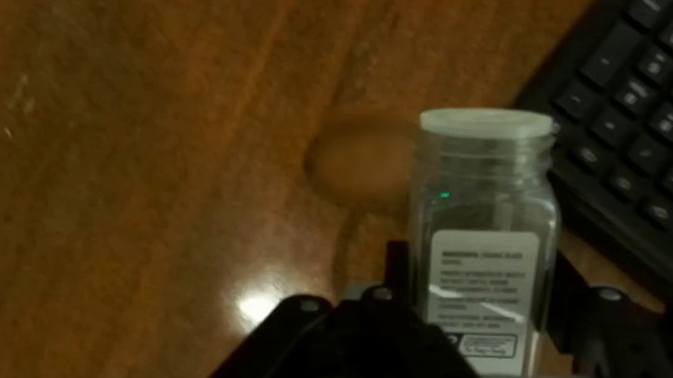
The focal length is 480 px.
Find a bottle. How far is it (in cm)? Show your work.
Pixel: (484, 223)
Endpoints: (409, 244), (557, 244)
Size in pixels = 557 - 409 = 148 px
Physical size ~ 4.2 cm
Depth = focal length * physical size / size in pixels = 480 * 4.2 / 148 = 13.6 cm
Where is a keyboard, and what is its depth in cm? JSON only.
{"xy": [660, 85], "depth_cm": 21.6}
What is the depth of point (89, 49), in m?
0.239
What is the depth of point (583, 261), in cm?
22.9
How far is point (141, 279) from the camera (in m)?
0.227
